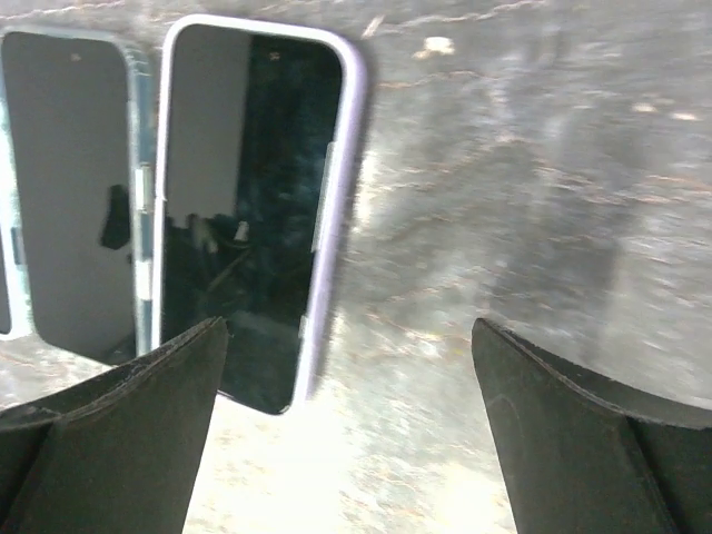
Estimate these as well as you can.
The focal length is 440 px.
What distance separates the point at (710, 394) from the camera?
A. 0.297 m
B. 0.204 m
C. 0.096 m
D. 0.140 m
D
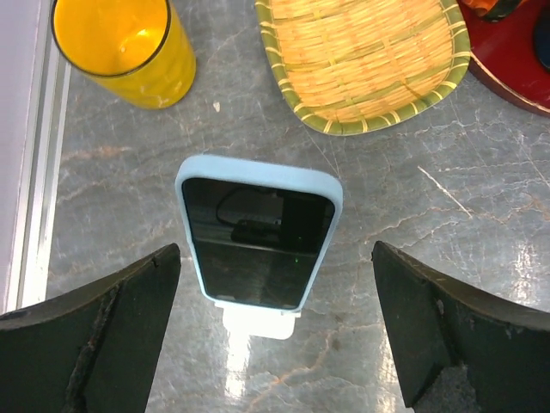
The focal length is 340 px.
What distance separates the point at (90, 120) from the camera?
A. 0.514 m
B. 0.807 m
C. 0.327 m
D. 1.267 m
C
